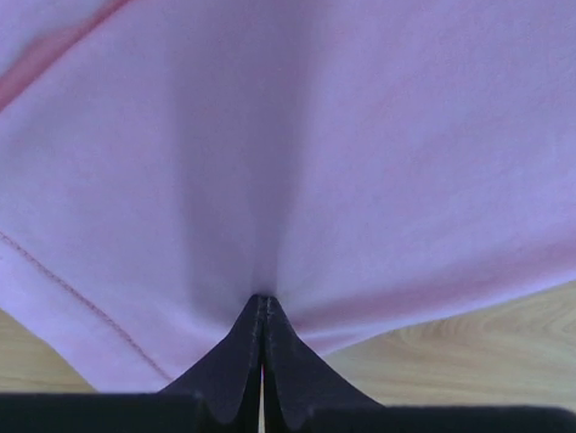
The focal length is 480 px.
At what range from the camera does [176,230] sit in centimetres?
12.7

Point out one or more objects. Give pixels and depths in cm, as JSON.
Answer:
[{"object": "pink t-shirt", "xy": [294, 133], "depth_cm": 11.2}]

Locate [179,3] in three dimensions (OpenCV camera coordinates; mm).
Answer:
(-21, -42, 94)

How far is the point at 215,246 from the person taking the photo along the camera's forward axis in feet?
0.43

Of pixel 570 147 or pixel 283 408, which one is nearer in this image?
pixel 283 408

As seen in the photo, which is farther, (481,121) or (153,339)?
(153,339)

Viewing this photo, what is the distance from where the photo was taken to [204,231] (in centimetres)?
12.8

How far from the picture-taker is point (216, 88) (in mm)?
105

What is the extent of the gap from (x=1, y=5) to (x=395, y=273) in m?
0.12

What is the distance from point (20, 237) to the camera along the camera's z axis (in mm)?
126

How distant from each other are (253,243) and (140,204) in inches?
1.25

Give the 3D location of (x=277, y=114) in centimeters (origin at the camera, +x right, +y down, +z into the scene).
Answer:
(-0.2, -2.3, 10.9)

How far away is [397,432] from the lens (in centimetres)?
3.1

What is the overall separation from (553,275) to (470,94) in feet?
0.21

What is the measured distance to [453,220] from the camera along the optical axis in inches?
5.14

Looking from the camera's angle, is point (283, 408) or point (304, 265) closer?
point (283, 408)

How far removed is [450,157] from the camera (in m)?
0.12
